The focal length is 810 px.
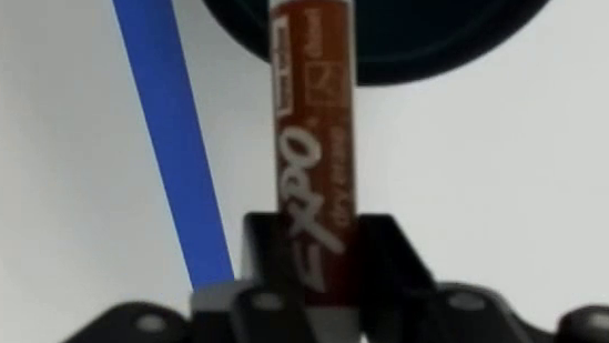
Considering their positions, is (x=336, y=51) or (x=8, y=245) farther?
(x=8, y=245)

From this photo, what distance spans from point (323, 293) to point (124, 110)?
21.3cm

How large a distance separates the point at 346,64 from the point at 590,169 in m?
0.231

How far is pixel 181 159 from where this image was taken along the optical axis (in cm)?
36.8

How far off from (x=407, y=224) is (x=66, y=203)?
0.163 meters

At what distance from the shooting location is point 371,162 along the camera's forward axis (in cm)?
36.9

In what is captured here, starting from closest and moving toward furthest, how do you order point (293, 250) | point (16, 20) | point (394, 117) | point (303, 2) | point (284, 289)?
point (284, 289), point (293, 250), point (303, 2), point (16, 20), point (394, 117)

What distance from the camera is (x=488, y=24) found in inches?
9.12

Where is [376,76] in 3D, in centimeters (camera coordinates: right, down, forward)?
(2.0, -2.7, 24.1)

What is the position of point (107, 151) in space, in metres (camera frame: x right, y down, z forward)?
(-0.091, -0.009, 0.365)

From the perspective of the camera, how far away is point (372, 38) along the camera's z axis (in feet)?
0.804

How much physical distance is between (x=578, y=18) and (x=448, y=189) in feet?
0.299

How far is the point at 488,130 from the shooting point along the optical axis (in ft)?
1.179

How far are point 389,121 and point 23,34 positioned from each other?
0.521 feet

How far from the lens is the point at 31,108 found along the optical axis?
0.350m

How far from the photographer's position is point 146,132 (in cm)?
35.8

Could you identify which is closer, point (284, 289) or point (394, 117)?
point (284, 289)

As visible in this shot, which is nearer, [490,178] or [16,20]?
[16,20]

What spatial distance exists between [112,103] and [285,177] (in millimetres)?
201

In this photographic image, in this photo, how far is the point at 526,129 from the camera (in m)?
0.360

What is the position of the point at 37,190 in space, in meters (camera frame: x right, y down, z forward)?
(-0.129, 0.009, 0.379)

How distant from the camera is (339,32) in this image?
0.569ft

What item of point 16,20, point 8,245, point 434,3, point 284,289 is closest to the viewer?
point 284,289
